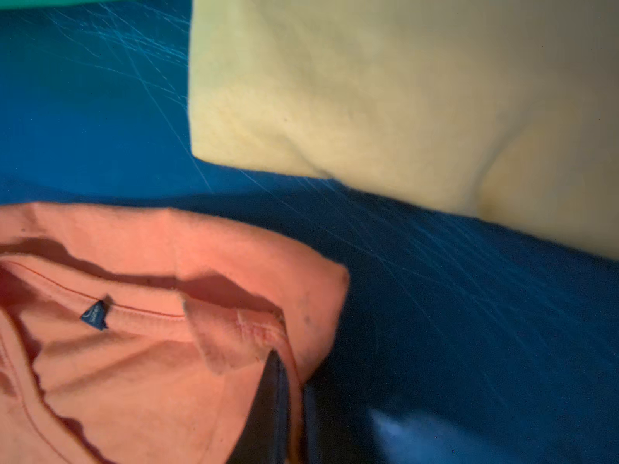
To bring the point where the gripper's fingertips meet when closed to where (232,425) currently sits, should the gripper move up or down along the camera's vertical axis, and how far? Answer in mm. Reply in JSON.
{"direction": "down", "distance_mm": 26}

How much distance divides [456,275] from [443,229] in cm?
1.5

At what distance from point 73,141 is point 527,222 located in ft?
0.692

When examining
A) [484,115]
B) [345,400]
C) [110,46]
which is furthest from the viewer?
[110,46]

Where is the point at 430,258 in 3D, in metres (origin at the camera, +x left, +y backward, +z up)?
(-0.042, -0.097, -0.008)

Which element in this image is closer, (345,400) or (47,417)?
(345,400)

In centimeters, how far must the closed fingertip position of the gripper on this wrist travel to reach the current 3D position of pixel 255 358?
1.4

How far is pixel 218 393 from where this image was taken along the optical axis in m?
0.109

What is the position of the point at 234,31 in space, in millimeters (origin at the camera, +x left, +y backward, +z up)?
(28, -92, 69)

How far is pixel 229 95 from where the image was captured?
0.094 metres

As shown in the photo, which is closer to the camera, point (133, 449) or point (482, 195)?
point (482, 195)

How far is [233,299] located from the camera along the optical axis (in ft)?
0.345

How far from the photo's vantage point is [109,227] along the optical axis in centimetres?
11.6

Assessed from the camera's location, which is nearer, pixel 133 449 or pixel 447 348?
pixel 447 348

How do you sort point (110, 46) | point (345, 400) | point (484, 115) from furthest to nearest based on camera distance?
1. point (110, 46)
2. point (345, 400)
3. point (484, 115)

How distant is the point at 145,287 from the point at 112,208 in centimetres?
4.0

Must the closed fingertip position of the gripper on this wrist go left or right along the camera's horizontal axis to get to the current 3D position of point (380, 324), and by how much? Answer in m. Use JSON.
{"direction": "right", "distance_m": 0.036}

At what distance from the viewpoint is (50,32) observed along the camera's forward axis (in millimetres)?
137

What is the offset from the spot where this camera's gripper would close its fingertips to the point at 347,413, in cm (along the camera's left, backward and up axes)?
(-2.4, -0.9, -1.7)

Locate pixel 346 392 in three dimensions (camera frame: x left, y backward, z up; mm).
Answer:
(-14, -105, -58)

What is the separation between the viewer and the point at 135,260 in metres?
0.116

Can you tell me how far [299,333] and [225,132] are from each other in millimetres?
77

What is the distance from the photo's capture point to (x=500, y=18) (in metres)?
0.081

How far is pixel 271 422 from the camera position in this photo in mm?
62

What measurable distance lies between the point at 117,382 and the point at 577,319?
0.595 ft

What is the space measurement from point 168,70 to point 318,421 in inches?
5.67

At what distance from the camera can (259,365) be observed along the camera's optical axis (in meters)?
0.103
